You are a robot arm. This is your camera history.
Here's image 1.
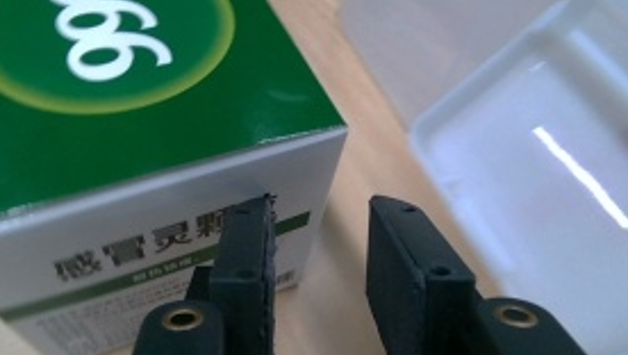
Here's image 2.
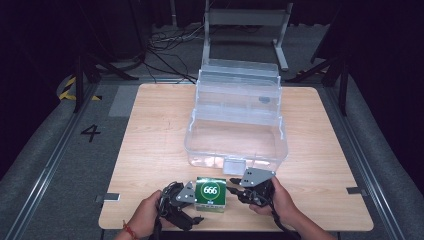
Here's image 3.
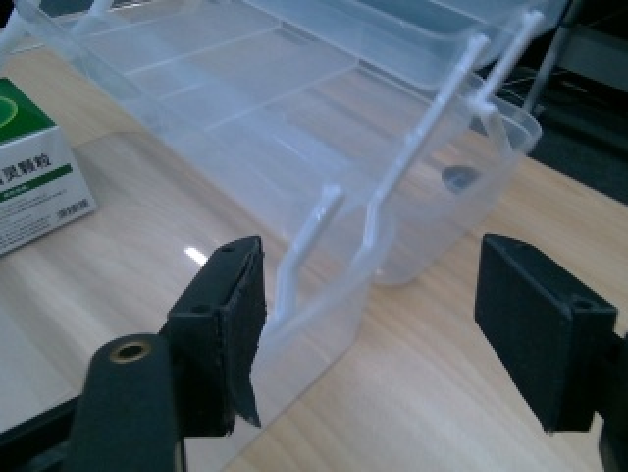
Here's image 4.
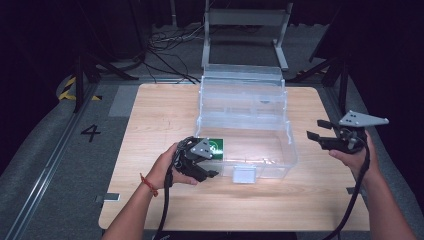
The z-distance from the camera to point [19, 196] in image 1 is 83 mm.
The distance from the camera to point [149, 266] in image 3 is 312 mm.
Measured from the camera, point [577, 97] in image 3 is 1861 mm away.
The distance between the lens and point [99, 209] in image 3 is 347 mm.
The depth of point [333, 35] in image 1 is 232 mm.
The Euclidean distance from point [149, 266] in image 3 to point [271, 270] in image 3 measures 87 mm.
